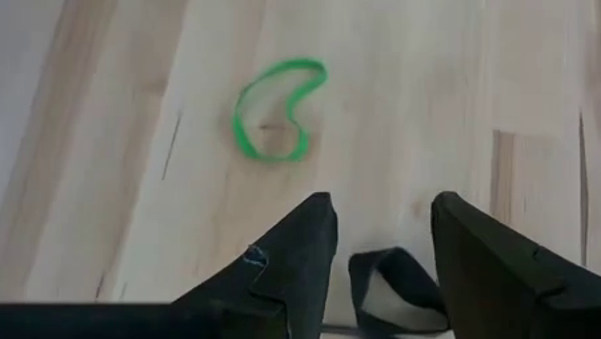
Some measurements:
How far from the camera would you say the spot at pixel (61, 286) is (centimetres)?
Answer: 23.0
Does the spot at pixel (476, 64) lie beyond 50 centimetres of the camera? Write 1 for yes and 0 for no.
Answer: 0
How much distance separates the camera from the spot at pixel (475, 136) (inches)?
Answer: 8.4
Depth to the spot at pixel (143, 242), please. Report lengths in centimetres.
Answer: 22.8
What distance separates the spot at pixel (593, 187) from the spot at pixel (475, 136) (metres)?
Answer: 0.062
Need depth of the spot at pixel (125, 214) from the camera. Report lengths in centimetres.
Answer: 23.3
